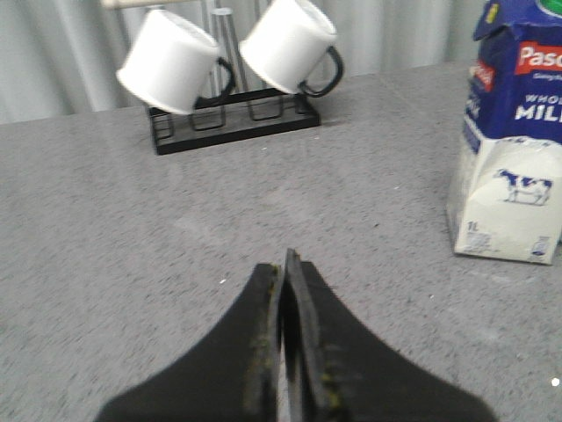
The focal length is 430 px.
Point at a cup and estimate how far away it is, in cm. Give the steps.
Position in the image: (172, 56)
Opposite edges: (160, 108), (201, 29)
Size in the image = √((201 - 160)² + (108 - 29)²) = 89 px
Actual size ≈ 10.4 cm
Depth = focal length × actual size / size in the image = 430 × 10.4 / 89 = 50.2 cm
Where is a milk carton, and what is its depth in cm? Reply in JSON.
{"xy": [504, 204], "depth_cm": 32.6}
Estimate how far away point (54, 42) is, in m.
0.641
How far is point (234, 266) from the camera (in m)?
0.377
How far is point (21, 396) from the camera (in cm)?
28.9
